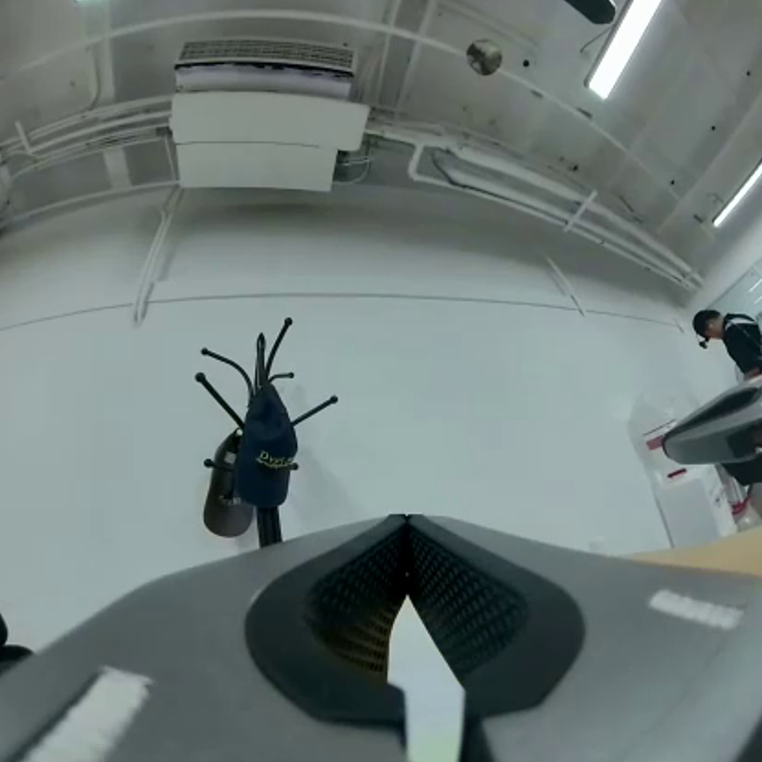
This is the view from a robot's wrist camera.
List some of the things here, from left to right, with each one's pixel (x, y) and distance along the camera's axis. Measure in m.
- black electric fan: [228, 509], 0.635 m
- navy blue cap: [268, 448], 0.515 m

